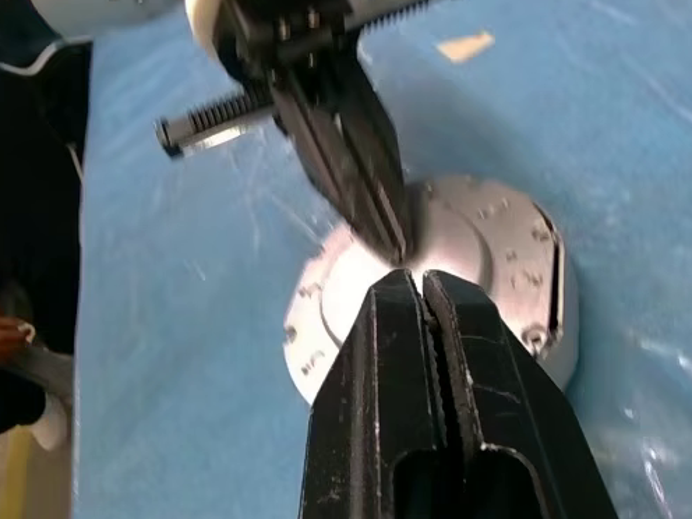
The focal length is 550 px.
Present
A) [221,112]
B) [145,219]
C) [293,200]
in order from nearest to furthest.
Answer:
[221,112], [293,200], [145,219]

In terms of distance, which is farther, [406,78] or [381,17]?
[406,78]

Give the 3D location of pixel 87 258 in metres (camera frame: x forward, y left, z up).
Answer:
(0.357, 0.167, 0.000)

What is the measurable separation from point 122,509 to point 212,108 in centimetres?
16.0

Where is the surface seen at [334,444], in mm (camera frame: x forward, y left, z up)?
(63, 1, -21)

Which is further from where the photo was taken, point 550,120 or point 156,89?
point 156,89

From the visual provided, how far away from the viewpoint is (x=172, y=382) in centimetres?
25.0

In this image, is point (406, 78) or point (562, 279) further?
point (406, 78)

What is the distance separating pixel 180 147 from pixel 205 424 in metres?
0.112

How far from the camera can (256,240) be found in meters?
0.282

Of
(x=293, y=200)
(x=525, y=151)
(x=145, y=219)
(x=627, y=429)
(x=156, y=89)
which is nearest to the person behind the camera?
(x=627, y=429)

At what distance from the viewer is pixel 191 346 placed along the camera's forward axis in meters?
0.258

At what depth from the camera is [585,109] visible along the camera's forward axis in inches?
8.97

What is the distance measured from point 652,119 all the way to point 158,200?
0.931 feet

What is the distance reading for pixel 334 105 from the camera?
0.175 metres

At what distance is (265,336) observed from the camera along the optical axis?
23.9cm

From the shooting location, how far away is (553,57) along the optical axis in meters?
0.255

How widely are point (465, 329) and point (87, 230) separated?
1.195ft

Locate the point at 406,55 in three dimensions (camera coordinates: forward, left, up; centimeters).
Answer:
(31.9, -3.5, 12.0)

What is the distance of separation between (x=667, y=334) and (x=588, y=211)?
5.4 cm

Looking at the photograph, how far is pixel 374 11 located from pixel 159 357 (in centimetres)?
18.4

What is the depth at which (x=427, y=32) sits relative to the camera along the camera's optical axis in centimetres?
32.2

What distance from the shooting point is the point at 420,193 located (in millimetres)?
191
